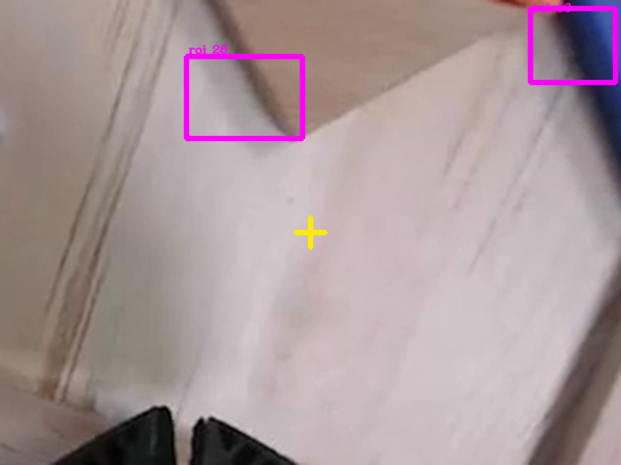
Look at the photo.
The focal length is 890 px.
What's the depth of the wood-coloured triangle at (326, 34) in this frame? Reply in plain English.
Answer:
Depth: 13.2 cm.
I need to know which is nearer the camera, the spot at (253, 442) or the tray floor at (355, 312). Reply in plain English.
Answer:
The nearer one is the spot at (253, 442).
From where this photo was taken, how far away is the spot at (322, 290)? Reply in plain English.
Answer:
Approximately 14.4 cm.
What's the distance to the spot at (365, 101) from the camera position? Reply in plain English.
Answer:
13.5 cm, roughly.
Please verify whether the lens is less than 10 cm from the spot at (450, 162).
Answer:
no
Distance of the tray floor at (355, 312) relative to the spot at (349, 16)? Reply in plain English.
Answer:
Estimated: 4.6 cm.
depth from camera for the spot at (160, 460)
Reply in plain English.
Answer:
12.1 cm, roughly.
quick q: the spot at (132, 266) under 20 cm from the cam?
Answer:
yes
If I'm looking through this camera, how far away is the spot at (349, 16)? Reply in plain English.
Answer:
Around 13.1 cm.
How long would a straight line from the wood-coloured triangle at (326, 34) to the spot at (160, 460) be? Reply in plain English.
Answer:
It's about 6.5 cm.
